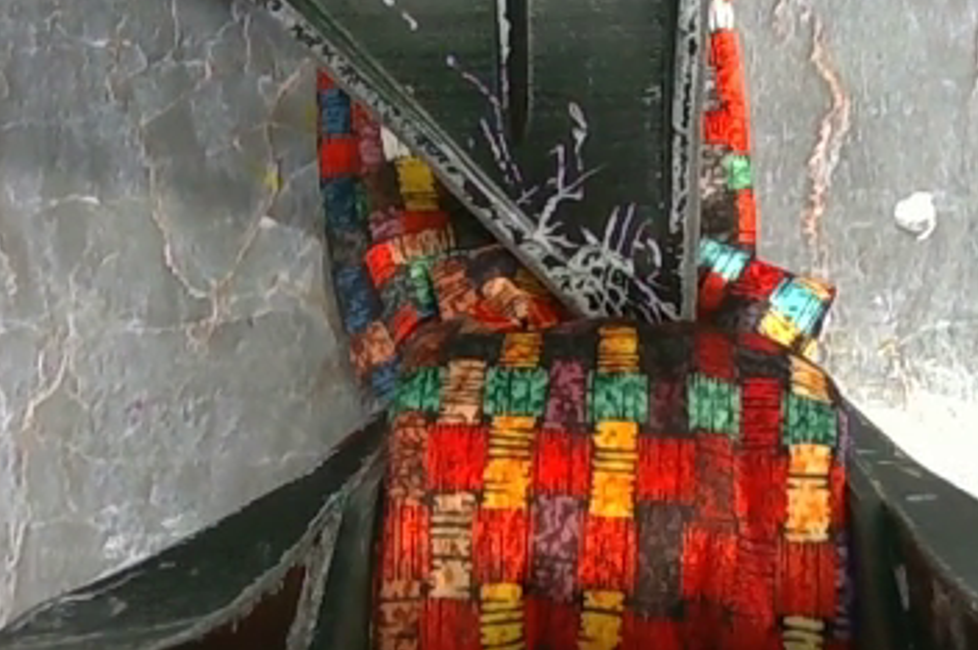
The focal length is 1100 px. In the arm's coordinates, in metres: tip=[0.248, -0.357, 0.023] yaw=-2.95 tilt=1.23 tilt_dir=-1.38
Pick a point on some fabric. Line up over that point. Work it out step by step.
Fabric: at (612, 598)
Going straight down, the gripper lands at: (621, 407)
Error right in the picture ≈ 0.001 m
Error up in the picture ≈ -0.028 m
Picture right, in the arm's axes = (cos(yaw), sin(yaw)) = (cos(-2.95), sin(-2.95)) = (-0.982, -0.190)
Picture up, in the arm's axes = (-sin(yaw), cos(yaw)) = (0.190, -0.982)
Move = error right × picture right + error up × picture up = 0.001 × (-0.982, -0.190) + (-0.028) × (0.190, -0.982) = (-0.006, 0.027) m
Goal = tip + move = (0.248, -0.357) + (-0.006, 0.027) = (0.242, -0.330) m
Length of the move = √((-0.006)² + 0.027²) = 0.028 m
Lined up before the move (within 0.02 m)? 0.028 ≥ 0.02, so no
